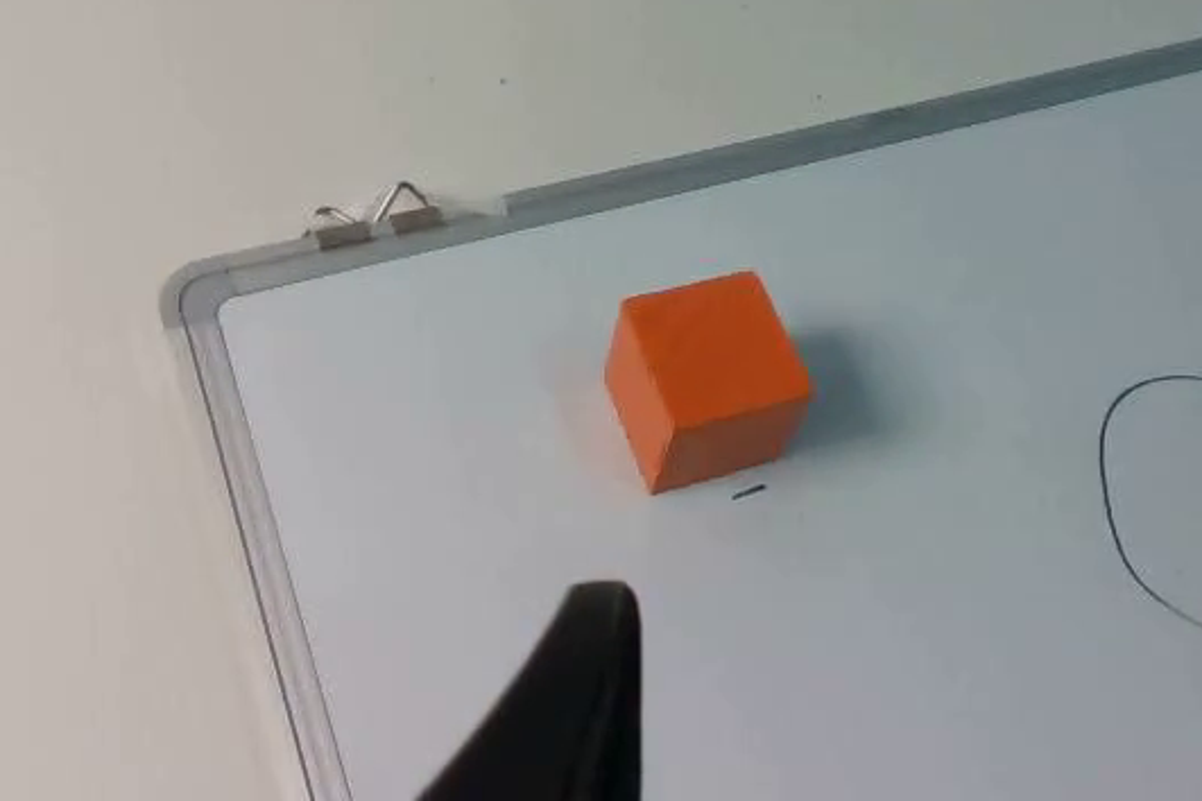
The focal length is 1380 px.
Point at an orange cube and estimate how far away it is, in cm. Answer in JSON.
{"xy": [707, 381], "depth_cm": 44.4}
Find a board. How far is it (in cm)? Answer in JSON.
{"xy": [917, 618], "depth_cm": 46.8}
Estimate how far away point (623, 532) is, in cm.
46.6
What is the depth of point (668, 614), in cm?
45.3
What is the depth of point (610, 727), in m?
0.087
